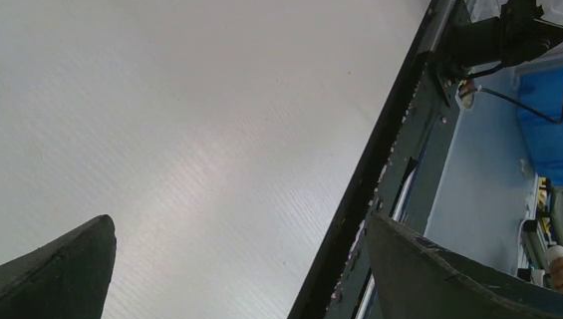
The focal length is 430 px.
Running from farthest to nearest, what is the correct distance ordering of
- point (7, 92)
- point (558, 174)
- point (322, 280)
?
point (558, 174)
point (322, 280)
point (7, 92)

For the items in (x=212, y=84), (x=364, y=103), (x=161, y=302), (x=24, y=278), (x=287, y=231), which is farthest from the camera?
(x=364, y=103)

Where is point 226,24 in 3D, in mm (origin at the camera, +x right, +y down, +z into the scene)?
(-42, -101, 325)

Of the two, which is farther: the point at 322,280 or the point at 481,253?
the point at 481,253

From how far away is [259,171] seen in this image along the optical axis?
33.8 cm

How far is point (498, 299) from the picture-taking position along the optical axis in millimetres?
78

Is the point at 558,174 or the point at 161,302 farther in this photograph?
the point at 558,174

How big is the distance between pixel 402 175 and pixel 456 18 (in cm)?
31.1

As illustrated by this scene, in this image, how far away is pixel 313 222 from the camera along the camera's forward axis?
0.385 meters

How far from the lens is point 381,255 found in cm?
13.7

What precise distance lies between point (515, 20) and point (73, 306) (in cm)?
62.5

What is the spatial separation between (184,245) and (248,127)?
106 millimetres

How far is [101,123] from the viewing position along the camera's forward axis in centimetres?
24.1

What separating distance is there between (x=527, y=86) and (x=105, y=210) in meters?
0.983

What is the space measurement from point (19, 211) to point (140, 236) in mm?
70

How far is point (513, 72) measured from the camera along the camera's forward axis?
962mm

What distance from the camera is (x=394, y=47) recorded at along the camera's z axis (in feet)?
1.773

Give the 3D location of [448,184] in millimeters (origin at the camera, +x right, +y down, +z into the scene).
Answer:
(234, 36, 624)

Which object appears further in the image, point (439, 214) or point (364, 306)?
point (439, 214)

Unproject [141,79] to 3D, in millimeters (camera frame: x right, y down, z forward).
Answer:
(-88, -50, 264)

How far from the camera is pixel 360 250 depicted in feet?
1.426

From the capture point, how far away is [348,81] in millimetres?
452

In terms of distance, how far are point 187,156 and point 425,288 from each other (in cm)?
20.9
